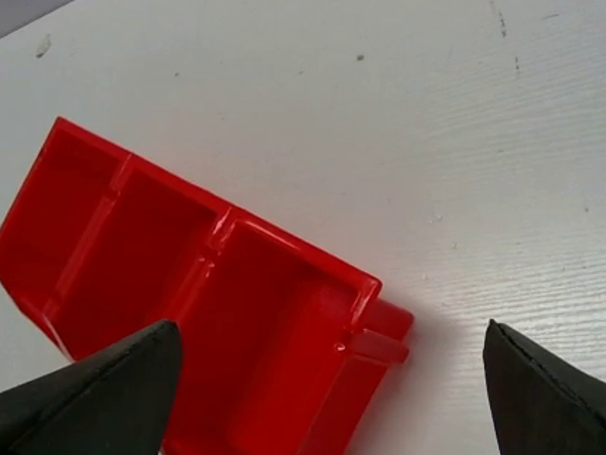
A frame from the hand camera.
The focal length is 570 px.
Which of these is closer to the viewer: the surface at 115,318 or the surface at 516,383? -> surface at 516,383
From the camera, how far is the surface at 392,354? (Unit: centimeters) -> 33.4
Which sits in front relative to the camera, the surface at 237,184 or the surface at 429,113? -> surface at 429,113
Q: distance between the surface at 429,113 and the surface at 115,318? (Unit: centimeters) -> 30.4
